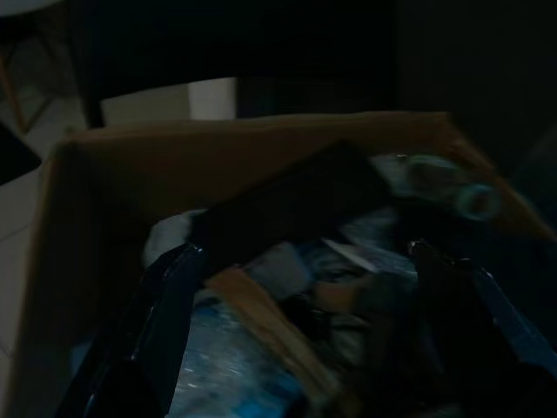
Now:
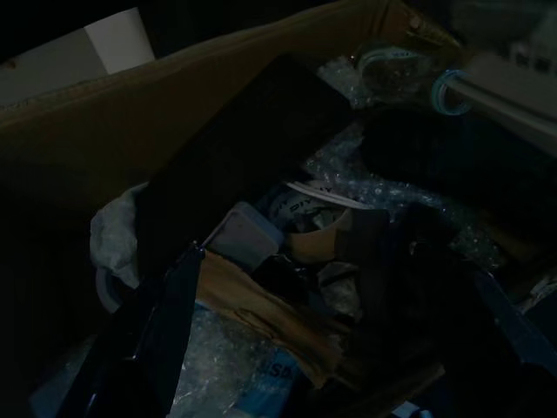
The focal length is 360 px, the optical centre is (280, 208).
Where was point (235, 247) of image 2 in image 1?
[269, 278]
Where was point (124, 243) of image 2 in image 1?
hidden
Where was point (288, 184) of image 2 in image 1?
[325, 240]
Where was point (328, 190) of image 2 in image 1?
[357, 255]
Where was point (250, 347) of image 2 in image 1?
[261, 361]
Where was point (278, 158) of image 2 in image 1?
[324, 216]
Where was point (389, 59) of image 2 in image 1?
[431, 165]
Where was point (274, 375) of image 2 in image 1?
[273, 394]
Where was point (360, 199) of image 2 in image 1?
[383, 269]
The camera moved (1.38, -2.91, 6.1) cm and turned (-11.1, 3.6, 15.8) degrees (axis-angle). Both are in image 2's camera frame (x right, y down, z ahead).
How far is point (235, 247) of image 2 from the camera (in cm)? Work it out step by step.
In image 1: (269, 278)
Lens distortion: small
With the camera's turn undone = (269, 278) rotated by (11.1, -3.6, -15.8) degrees = (257, 212)
Shift in y = 212 − 247 = -35 px
Pixels from centre = 212 − 208 = 4 px
Depth = (focal length × move down − pixels from centre × move ahead) / shift = (360 × (-2.91) − 4 × 6.1) / (-35) = (-1047.6 − 24.4) / (-35) = -1072 / (-35) = 30.6 cm
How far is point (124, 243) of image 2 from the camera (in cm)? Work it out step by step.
In image 1: hidden, so can't triangulate
Depth by eye ≈ 34.7 cm
